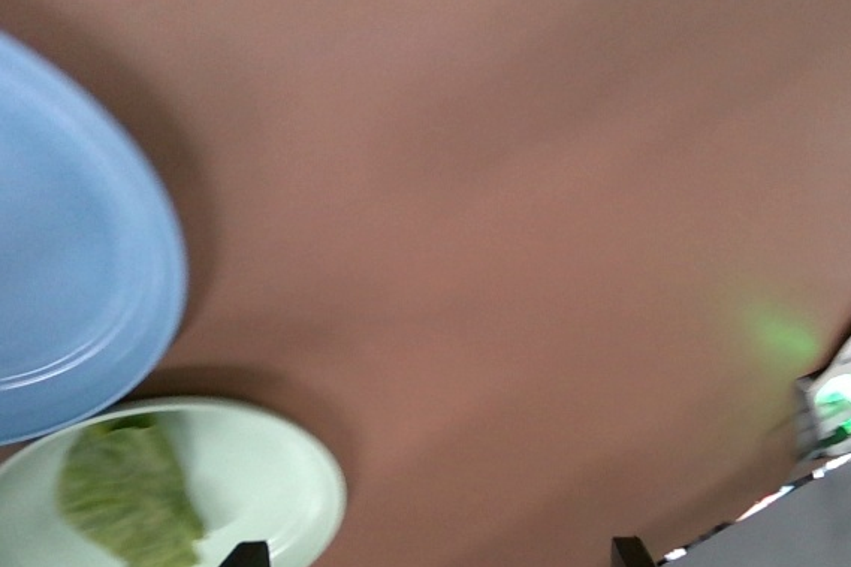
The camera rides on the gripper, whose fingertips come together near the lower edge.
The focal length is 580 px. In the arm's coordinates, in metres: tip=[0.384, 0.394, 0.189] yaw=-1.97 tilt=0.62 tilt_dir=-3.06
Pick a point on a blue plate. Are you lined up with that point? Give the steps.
Blue plate: pixel (91, 243)
Going straight down, the gripper lands at: (343, 241)
Offset right in the image ≈ -0.109 m
Offset up in the image ≈ 0.027 m
Image right, in the arm's axes = (cos(yaw), sin(yaw)) = (cos(-1.97), sin(-1.97)) = (-0.389, -0.921)
Image up, in the arm's axes = (-sin(yaw), cos(yaw)) = (0.921, -0.389)
Move = offset right × image right + offset up × image up = -0.109 × (-0.389, -0.921) + 0.027 × (0.921, -0.389) = (0.067, 0.090) m
Target = tip + move = (0.384, 0.394) + (0.067, 0.090) = (0.451, 0.484) m
Distance to move = √(0.067² + 0.090²) = 0.112 m
Lined up (within 0.02 m)? 0.112 ≥ 0.02, so no
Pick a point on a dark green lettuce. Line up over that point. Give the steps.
Dark green lettuce: pixel (121, 486)
Going straight down, the gripper lands at: (343, 241)
Offset right in the image ≈ -0.146 m
Offset up in the image ≈ -0.116 m
Image right, in the arm's axes = (cos(yaw), sin(yaw)) = (cos(-1.97), sin(-1.97)) = (-0.389, -0.921)
Image up, in the arm's axes = (-sin(yaw), cos(yaw)) = (0.921, -0.389)
Move = offset right × image right + offset up × image up = -0.146 × (-0.389, -0.921) + (-0.116) × (0.921, -0.389) = (-0.050, 0.180) m
Target = tip + move = (0.384, 0.394) + (-0.050, 0.180) = (0.334, 0.574) m
Distance to move = √((-0.050)² + 0.180²) = 0.187 m
Lined up already (within 0.02 m)? 0.187 ≥ 0.02, so no
